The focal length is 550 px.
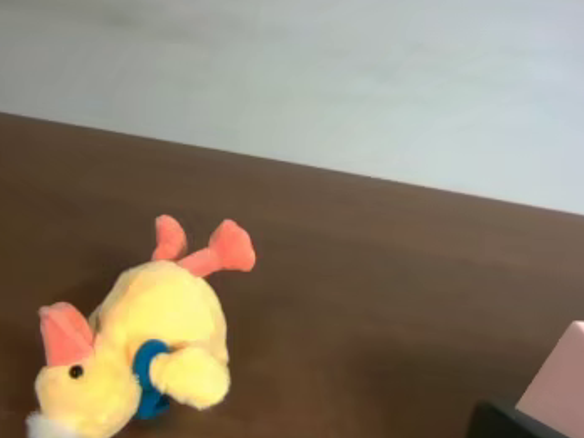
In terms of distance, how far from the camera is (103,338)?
26.0 centimetres

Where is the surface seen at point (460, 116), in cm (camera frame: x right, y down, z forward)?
(17.6, -10.8, 61.6)

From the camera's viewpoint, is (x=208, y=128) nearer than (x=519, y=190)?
Yes

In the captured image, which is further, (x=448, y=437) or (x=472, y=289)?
(x=472, y=289)

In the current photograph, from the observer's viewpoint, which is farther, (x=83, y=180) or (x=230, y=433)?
(x=83, y=180)

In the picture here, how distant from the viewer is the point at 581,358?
0.257m

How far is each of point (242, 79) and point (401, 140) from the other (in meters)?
0.187

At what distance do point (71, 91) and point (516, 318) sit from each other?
0.493 meters

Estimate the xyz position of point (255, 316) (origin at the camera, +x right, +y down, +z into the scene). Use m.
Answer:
(-0.026, 0.068, 0.377)

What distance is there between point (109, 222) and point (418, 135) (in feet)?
1.161

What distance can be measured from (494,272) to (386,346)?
0.569ft

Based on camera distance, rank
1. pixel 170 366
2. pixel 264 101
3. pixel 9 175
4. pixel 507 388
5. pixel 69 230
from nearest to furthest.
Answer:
pixel 170 366 → pixel 507 388 → pixel 69 230 → pixel 9 175 → pixel 264 101

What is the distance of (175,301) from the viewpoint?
278 millimetres

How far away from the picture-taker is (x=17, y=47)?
0.563m

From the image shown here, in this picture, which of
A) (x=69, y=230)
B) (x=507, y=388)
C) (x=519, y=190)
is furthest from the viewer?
(x=519, y=190)

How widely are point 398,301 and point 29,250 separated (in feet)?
0.928

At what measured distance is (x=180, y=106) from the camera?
599mm

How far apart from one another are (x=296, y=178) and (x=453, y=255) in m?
0.178

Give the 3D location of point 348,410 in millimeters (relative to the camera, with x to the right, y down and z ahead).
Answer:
(32, 112, 322)

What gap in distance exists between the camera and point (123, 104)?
0.595 m

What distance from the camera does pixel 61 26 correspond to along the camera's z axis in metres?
0.556

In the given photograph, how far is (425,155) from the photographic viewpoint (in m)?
0.635

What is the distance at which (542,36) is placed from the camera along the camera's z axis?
1.911 feet
